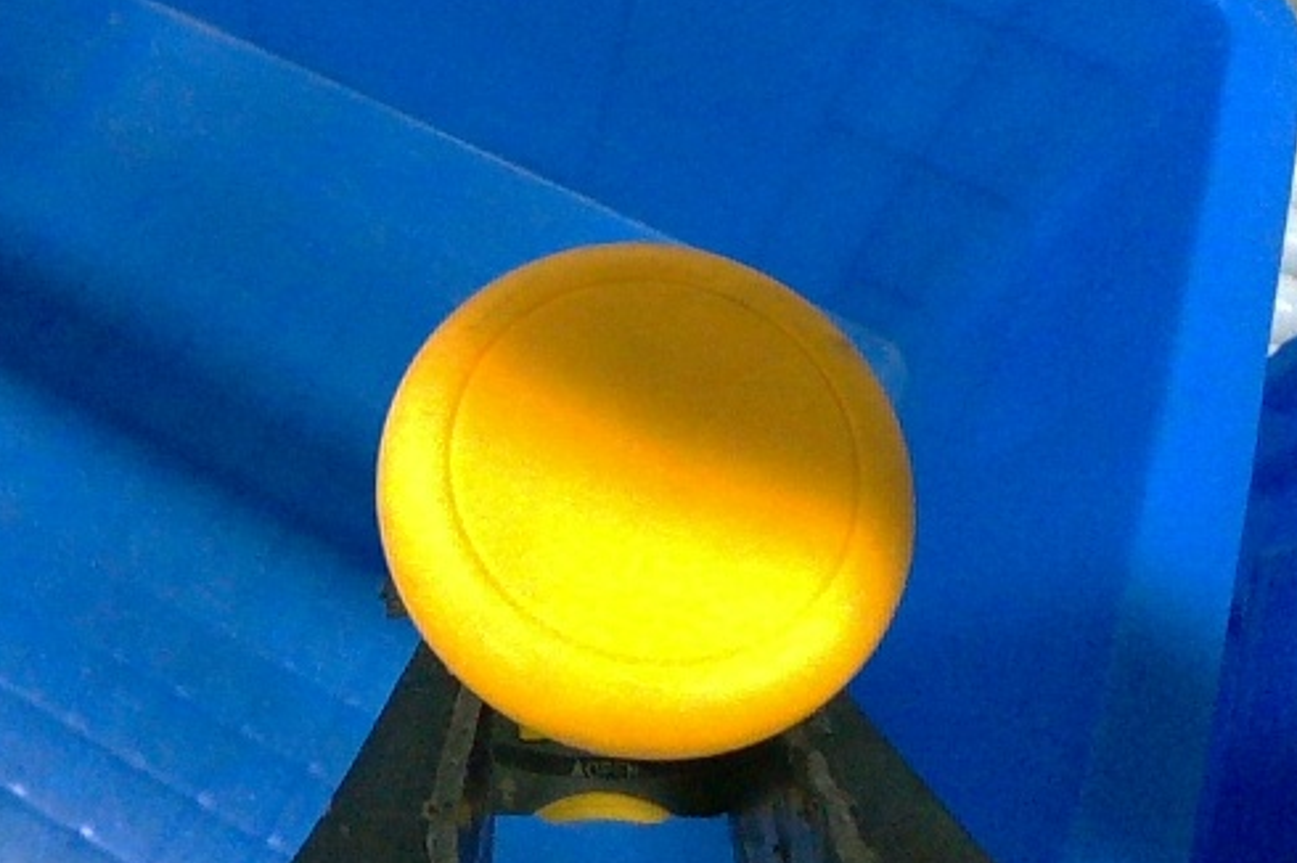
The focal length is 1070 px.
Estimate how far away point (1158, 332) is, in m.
0.188
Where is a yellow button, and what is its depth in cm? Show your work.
Position in the image: (644, 483)
Edges: (379, 500), (911, 500)
Size in the image = 911 - 379 = 532 px
Physical size ≈ 3.7 cm
Depth = focal length × physical size / size in the image = 1070 × 3.7 / 532 = 7.4 cm
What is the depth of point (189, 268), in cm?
35.7
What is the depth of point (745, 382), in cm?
7.4
